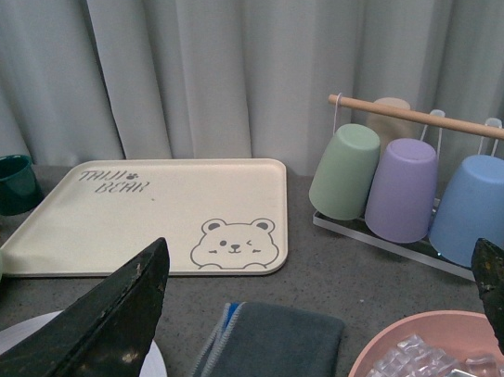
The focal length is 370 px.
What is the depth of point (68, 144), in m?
0.666
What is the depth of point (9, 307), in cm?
41.7
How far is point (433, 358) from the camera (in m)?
0.289
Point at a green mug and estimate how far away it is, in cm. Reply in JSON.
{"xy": [9, 181], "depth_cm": 54.0}
